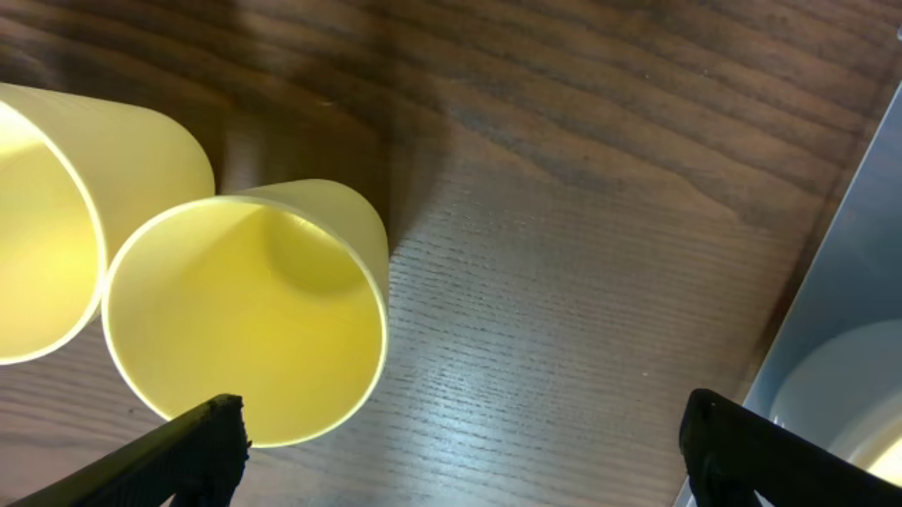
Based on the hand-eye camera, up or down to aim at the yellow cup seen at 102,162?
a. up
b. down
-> a
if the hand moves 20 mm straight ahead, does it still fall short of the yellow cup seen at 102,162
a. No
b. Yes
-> b
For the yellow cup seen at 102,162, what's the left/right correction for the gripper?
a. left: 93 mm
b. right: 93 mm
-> a
